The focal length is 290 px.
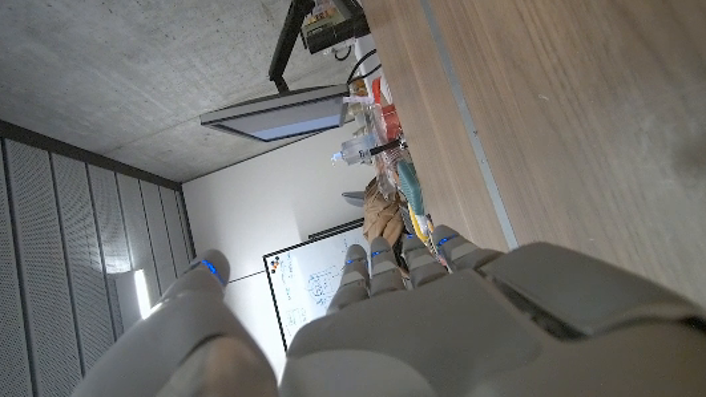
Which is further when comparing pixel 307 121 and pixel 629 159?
pixel 307 121

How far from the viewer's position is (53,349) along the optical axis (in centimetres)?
112.9

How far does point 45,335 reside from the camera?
1.115 m

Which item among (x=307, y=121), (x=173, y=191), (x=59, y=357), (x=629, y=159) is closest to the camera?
(x=629, y=159)

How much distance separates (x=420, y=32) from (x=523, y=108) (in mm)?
188

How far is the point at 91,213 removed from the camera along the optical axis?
4.979ft

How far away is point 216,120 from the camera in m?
0.698

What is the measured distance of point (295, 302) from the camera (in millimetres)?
1985

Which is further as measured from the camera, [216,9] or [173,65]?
[173,65]

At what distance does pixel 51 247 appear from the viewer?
125.4cm

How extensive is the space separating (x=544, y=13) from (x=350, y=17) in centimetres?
60.3

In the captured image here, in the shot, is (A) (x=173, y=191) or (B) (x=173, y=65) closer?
(B) (x=173, y=65)

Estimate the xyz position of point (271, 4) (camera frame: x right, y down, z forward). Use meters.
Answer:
(-0.343, -0.735, 1.246)

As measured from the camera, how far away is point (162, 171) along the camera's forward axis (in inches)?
85.28

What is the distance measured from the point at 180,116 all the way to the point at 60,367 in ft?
4.148

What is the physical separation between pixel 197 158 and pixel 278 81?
1.505 metres

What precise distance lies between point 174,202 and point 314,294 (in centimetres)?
134.9

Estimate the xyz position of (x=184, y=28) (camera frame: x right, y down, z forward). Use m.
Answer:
(-0.692, -0.634, 1.183)

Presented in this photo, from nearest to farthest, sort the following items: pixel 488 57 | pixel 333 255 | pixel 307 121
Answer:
pixel 488 57 < pixel 307 121 < pixel 333 255

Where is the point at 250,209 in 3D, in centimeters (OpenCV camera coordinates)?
(-86.1, 8.6, 238.1)

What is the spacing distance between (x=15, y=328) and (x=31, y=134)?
0.875m

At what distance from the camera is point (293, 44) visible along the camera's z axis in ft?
2.978

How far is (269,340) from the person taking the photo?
2184mm
